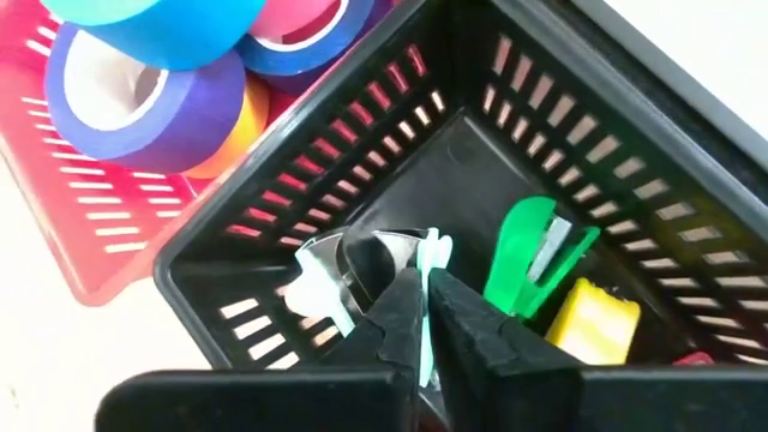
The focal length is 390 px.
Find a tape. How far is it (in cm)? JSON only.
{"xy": [159, 133], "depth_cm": 11.7}
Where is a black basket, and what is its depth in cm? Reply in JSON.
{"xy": [486, 107], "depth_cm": 12.7}
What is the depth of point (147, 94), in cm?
14.5
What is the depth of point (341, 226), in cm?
14.9
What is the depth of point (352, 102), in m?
0.102
